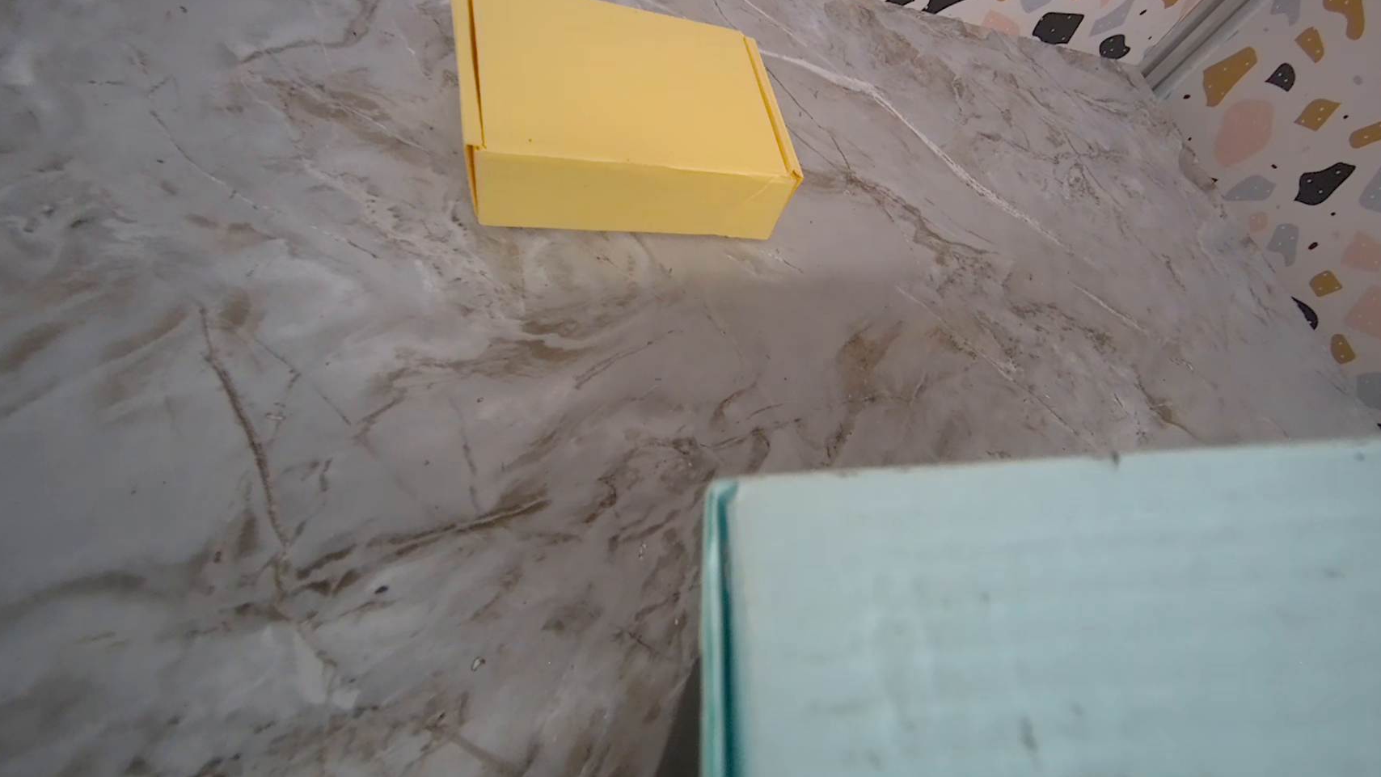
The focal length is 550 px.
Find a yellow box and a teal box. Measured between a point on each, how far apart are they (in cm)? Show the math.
Yellow box: at (624, 127), depth ≈ 24.5 cm
Teal box: at (1195, 643), depth ≈ 5.6 cm
Gap in the image plane ≈ 16.3 cm
Depth gap = 24.5 - 5.6 = 18.9 cm
Total distance = √(gap in the image plane² + depth gap²) = √(16.3² + 18.9²) = 25.0 cm
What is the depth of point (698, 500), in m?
0.230
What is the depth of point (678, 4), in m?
0.372
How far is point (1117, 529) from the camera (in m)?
0.063
